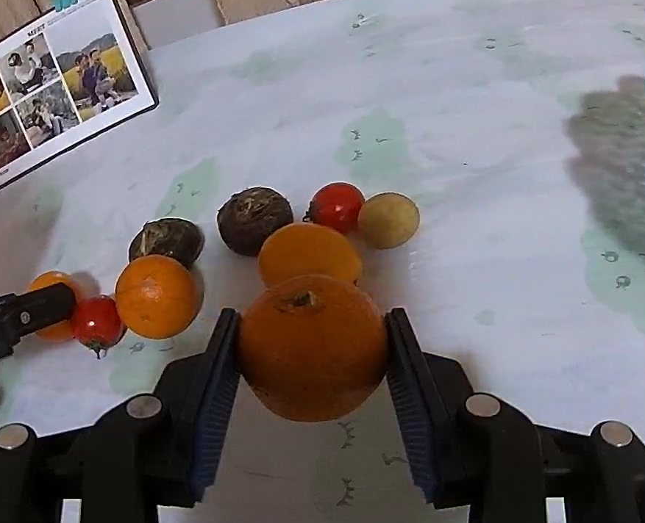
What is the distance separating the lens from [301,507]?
0.461 feet

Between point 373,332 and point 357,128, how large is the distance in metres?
0.200

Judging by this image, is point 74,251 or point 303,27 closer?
point 74,251

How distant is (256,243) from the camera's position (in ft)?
0.721

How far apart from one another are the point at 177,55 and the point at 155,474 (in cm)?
47.6

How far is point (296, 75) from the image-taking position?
0.357 metres

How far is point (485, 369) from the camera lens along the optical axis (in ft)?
0.511

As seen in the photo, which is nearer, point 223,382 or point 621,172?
point 223,382

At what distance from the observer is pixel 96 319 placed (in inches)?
7.86

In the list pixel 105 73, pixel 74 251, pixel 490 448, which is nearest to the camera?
pixel 490 448

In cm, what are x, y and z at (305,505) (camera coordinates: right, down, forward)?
(-0.5, 8.5, 14.1)

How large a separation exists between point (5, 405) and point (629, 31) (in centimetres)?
52.7

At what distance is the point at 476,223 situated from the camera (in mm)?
203

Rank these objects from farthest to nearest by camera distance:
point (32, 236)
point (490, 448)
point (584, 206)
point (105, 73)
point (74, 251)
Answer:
1. point (105, 73)
2. point (32, 236)
3. point (74, 251)
4. point (584, 206)
5. point (490, 448)

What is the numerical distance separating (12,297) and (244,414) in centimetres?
12.0

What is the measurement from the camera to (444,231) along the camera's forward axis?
8.09 inches

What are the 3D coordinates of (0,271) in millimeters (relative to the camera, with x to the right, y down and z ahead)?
(-249, 15, 288)

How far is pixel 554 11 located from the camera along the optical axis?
0.334m

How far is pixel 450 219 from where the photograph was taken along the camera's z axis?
0.686 ft

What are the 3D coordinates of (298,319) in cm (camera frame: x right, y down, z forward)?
(-0.6, 1.4, 10.5)

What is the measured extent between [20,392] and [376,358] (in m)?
0.207

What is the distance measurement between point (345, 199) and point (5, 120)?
0.390m
